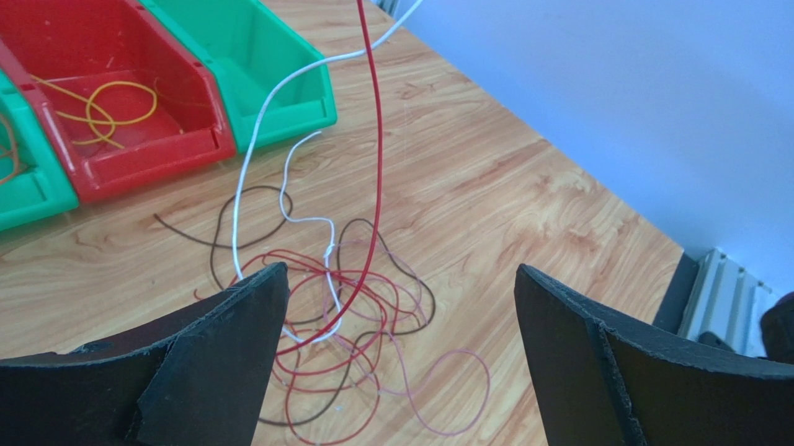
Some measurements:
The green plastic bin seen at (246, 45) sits 43 centimeters from the gripper's fingertips.
